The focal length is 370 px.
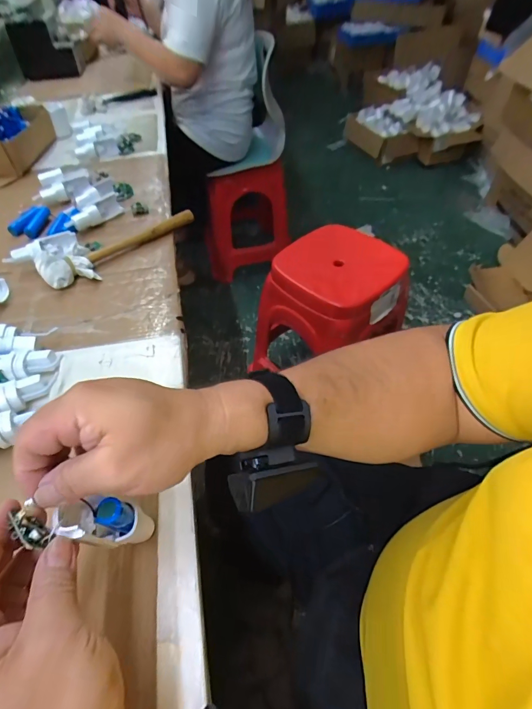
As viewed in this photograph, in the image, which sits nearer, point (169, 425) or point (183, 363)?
point (169, 425)

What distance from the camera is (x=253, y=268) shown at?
166.9cm

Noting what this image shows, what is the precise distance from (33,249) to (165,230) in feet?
0.64

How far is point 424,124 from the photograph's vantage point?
2.34 m

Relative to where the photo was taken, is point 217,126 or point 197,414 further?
point 217,126

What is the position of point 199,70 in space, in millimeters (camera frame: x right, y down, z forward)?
(-196, -802, 1075)

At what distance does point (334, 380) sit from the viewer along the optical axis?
0.915 ft

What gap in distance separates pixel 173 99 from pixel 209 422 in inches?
52.28

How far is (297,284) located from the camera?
2.890 feet

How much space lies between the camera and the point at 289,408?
26.1 cm

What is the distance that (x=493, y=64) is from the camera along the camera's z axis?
2159 millimetres

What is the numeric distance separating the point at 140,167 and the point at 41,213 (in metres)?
0.26

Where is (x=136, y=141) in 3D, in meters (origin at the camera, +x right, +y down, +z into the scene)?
(-0.296, -0.475, 0.827)

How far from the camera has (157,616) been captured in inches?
10.26

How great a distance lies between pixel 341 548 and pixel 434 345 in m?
0.27

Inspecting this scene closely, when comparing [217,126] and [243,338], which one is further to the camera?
[243,338]

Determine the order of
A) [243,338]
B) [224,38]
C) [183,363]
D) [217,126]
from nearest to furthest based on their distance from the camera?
[183,363]
[224,38]
[217,126]
[243,338]

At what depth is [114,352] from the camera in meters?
0.42

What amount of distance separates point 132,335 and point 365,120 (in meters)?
2.45

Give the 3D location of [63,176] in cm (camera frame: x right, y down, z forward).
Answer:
(-38.0, -32.8, 66.7)

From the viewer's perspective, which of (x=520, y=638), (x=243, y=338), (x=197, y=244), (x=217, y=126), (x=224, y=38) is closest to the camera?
(x=520, y=638)

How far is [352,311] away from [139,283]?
50.6cm

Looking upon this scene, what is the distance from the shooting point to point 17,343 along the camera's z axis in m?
0.40
